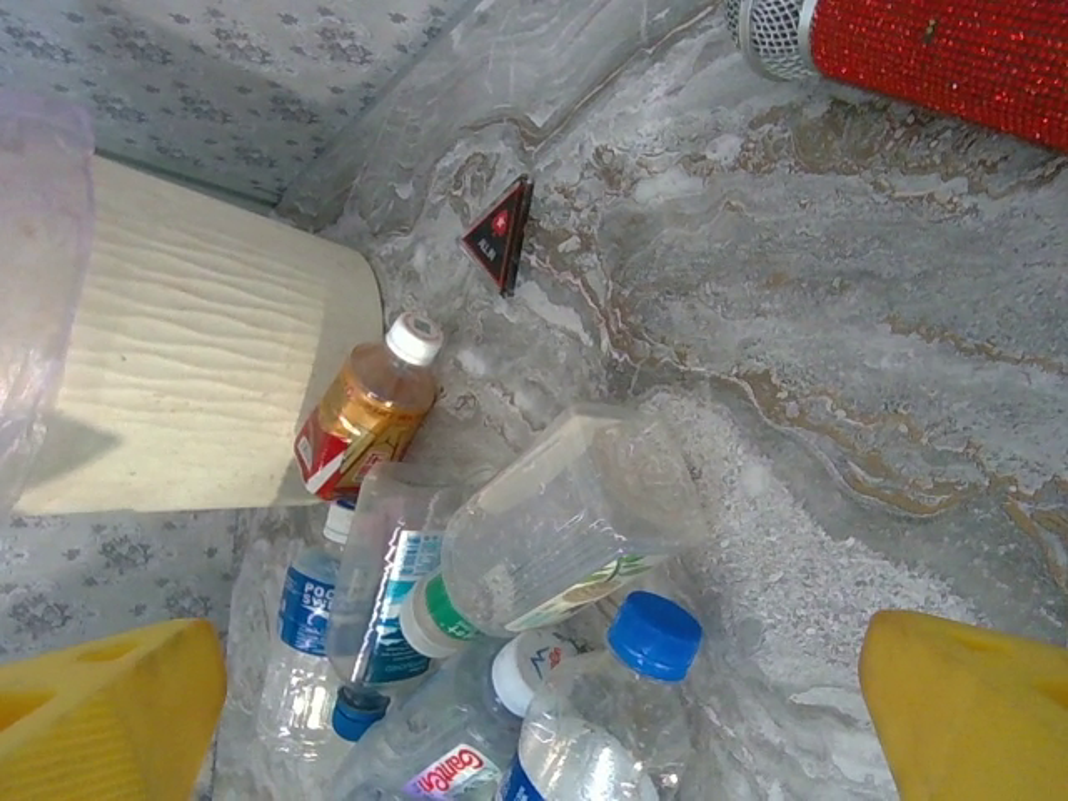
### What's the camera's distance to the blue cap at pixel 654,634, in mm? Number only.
220

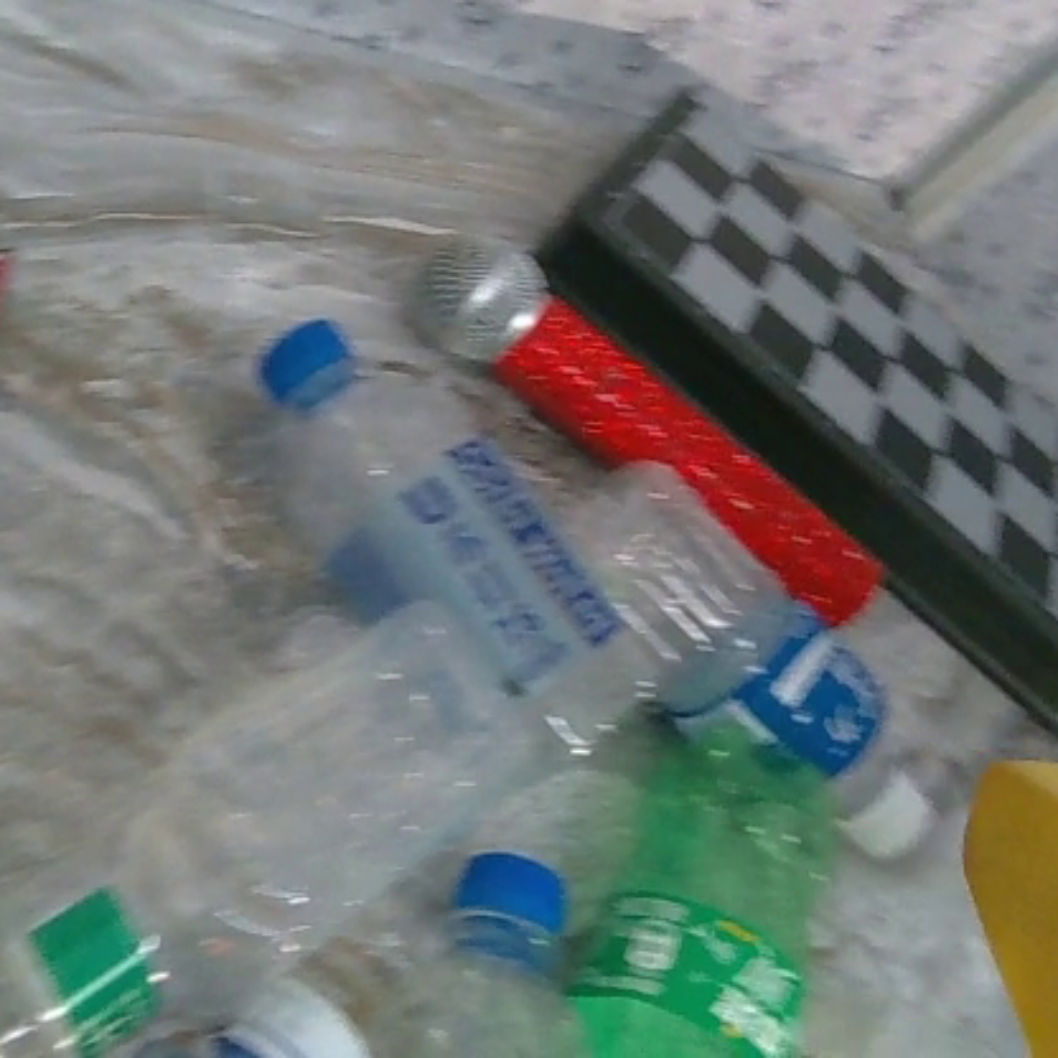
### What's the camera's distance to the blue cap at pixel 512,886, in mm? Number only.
267

